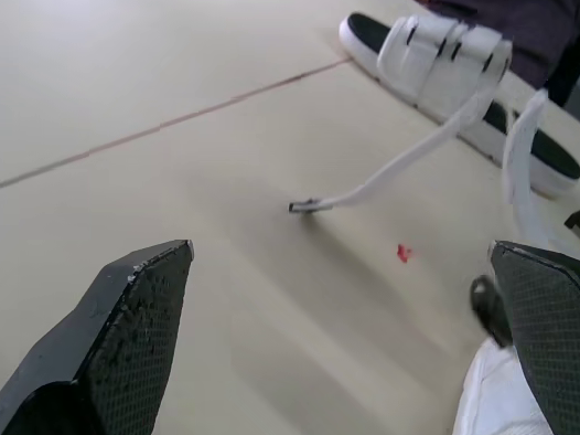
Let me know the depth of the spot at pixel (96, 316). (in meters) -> It's about 0.065 m away.
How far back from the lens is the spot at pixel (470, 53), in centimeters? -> About 34.7 cm from the camera.
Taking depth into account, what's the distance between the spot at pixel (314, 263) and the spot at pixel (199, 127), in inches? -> approx 3.8 in
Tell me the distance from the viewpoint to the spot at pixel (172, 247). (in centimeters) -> Maybe 9.1 cm.
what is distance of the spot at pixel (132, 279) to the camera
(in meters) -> Roughly 0.072 m.
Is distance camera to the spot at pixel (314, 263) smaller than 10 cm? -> No.
